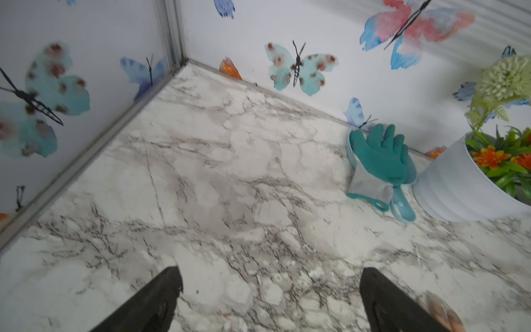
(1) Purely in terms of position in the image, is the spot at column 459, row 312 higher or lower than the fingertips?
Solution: Lower
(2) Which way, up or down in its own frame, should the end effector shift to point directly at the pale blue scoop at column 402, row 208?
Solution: Down
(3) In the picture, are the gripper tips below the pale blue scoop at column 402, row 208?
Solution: Yes
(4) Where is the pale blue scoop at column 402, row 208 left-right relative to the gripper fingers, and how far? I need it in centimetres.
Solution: Right by 21.4 centimetres
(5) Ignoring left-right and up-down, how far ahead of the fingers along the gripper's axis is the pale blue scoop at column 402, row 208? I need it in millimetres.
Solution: 173 millimetres
